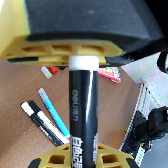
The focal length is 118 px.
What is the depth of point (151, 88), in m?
0.557
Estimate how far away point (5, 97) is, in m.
0.223
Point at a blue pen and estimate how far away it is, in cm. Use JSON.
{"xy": [54, 114], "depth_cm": 25.7}
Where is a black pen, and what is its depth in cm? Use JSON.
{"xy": [83, 110], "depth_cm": 4.9}
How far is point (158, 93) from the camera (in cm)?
54.7
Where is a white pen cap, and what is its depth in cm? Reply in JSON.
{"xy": [83, 62], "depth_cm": 4.8}
